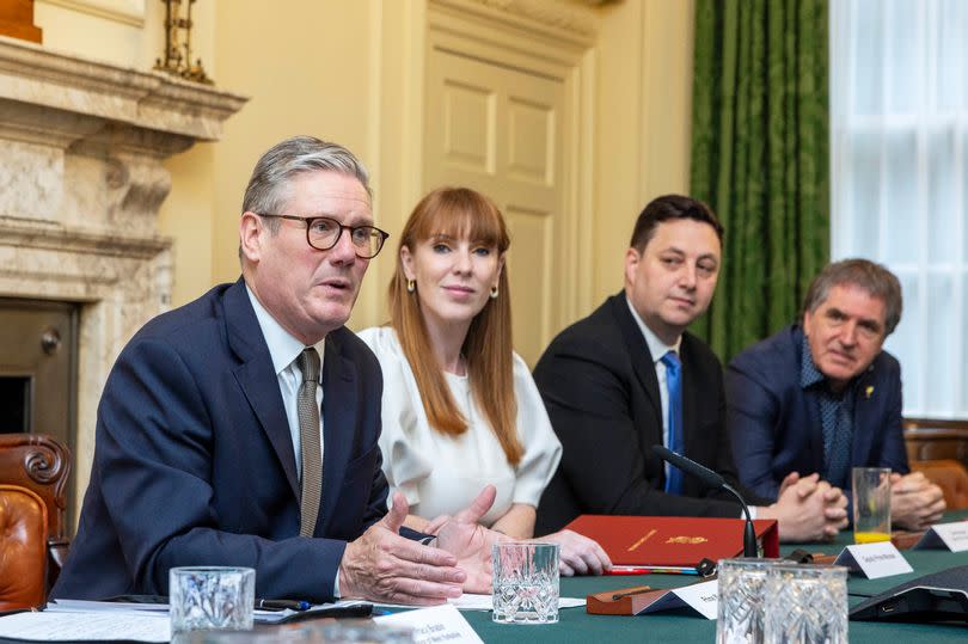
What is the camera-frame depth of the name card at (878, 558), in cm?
234.4
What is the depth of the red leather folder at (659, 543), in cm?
240.2
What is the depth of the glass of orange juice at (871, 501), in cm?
291.2
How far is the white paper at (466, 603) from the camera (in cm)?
188.4
